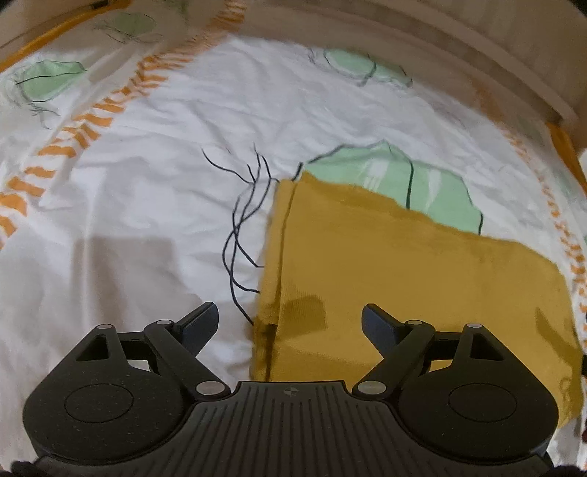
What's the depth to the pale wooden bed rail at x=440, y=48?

65.3 cm

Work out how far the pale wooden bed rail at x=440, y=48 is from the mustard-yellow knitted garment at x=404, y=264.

92.7 cm

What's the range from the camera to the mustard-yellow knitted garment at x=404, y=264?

22.0 cm

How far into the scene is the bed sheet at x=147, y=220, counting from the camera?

20.3 cm

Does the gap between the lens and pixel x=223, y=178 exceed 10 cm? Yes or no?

yes

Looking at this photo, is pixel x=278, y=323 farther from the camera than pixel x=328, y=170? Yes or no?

no

